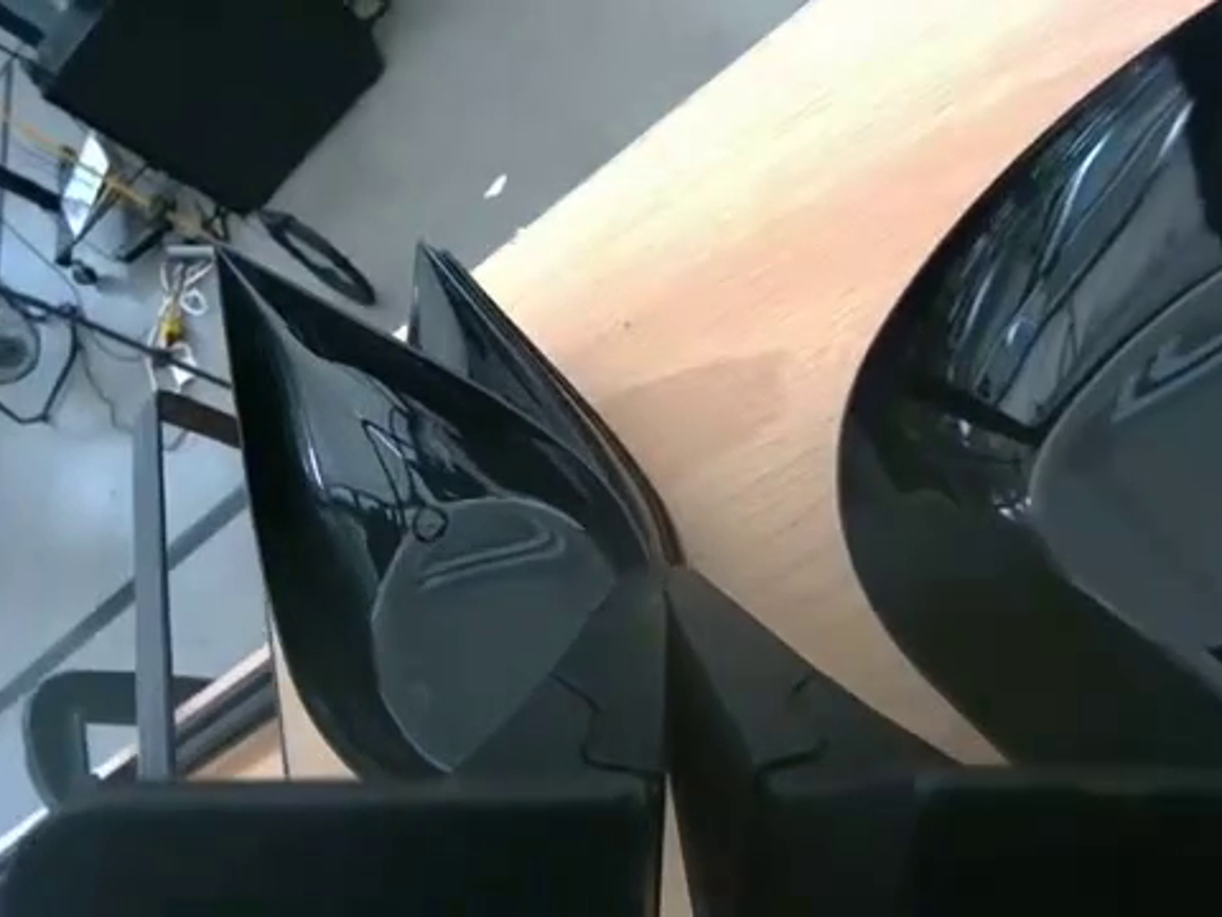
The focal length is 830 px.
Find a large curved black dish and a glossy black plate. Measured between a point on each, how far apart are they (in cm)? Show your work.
Large curved black dish: at (1098, 383), depth ≈ 10.1 cm
Glossy black plate: at (411, 551), depth ≈ 13.0 cm
Difference across the image ≈ 9.3 cm
Depth difference = 13.0 - 10.1 = 2.9 cm
Straight-line distance = sqrt(difference across the image^2 + depth difference^2) = sqrt(9.3^2 + 2.9^2) = 9.7 cm
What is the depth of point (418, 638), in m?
0.127
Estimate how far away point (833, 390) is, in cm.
14.3
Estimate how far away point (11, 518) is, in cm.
261.9
